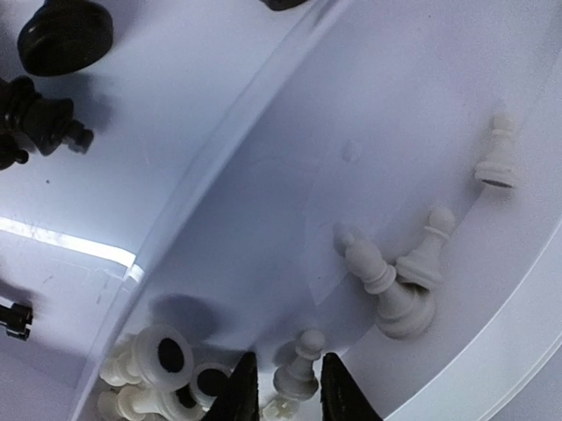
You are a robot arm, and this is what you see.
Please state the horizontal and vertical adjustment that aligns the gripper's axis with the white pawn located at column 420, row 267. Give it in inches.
right: 1.5 in, then up: 1.5 in

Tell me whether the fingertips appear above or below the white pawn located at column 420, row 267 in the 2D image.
below

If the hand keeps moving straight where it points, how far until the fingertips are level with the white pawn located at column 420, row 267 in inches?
0.2 in

